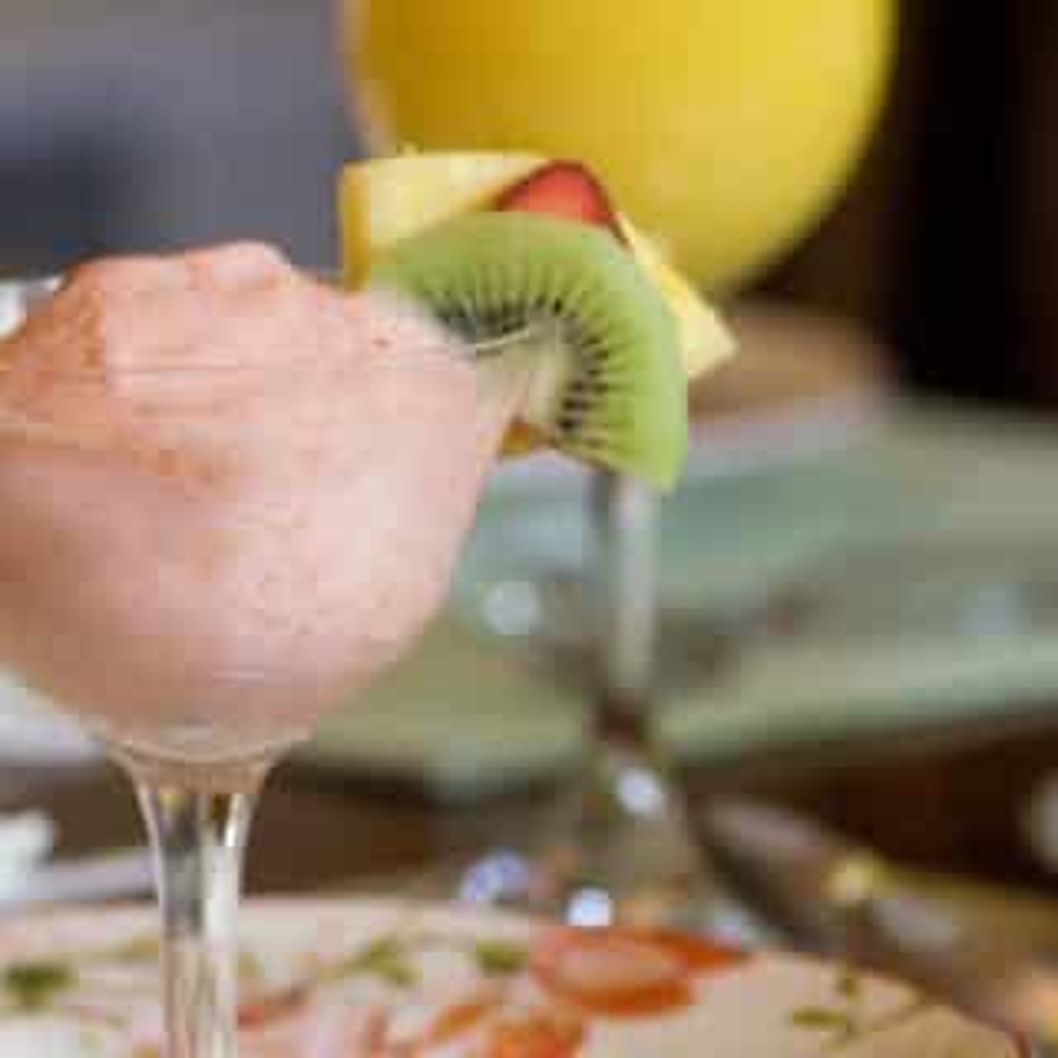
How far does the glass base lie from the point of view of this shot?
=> 1065mm
